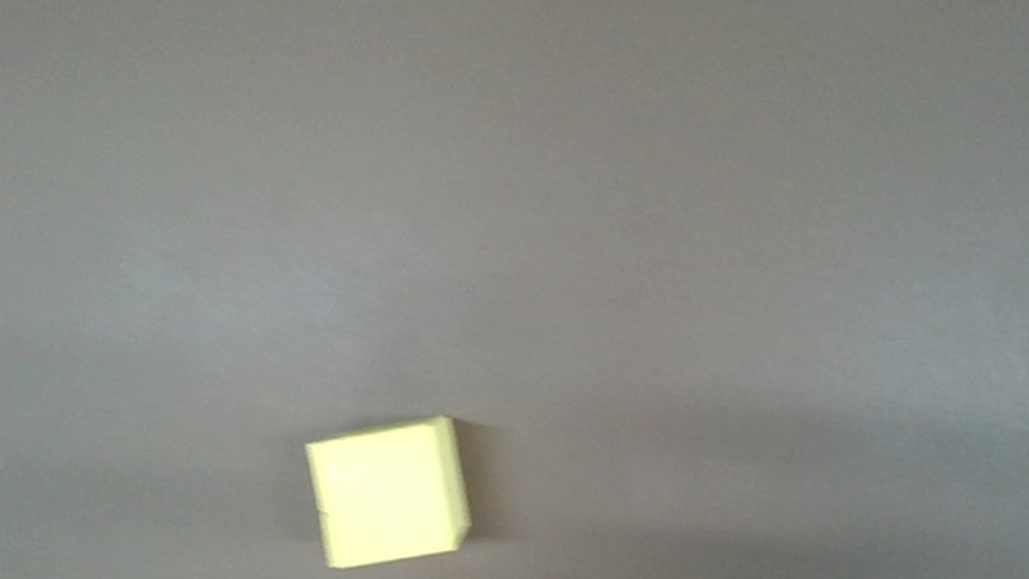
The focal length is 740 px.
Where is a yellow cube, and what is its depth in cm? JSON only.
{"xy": [386, 485], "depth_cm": 35.5}
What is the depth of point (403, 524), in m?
0.36
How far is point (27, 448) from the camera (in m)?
0.43
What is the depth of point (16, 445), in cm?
42.7
